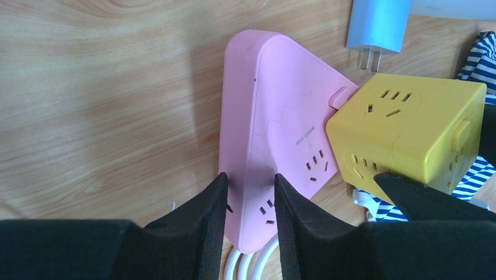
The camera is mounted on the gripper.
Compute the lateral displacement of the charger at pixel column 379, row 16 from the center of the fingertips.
Right: 9.0 cm.
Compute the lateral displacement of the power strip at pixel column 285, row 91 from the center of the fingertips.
Right: 1.7 cm.
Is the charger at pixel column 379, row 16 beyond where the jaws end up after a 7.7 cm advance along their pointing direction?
Yep.
